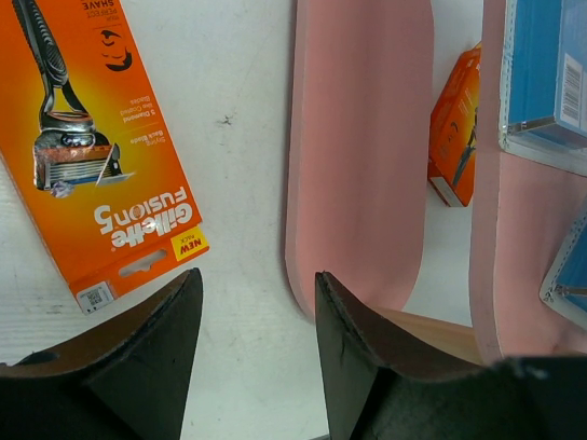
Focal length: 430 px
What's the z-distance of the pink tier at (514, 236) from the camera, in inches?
Estimated at 9.6 inches.
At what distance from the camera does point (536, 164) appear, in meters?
The camera is 0.257 meters from point (536, 164).
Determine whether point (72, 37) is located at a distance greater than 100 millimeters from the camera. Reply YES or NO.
YES
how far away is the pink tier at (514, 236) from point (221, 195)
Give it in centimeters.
~21.0 centimeters
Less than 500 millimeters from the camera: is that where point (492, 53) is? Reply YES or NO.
YES
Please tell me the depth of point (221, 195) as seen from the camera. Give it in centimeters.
Looks like 34.4 centimeters.
